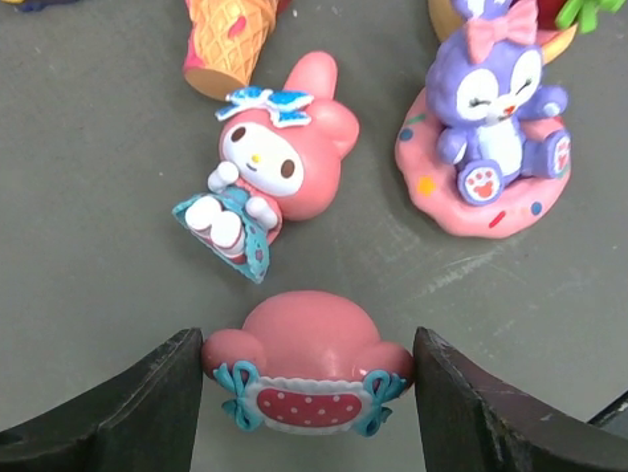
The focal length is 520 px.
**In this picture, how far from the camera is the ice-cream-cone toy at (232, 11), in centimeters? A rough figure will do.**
17 cm

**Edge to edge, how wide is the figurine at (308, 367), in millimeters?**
38 mm

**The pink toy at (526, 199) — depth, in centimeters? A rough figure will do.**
18 cm

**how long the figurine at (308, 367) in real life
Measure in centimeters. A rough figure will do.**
6 cm

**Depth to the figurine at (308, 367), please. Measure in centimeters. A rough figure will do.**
13 cm

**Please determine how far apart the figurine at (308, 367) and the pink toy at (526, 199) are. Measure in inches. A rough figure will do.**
4 in

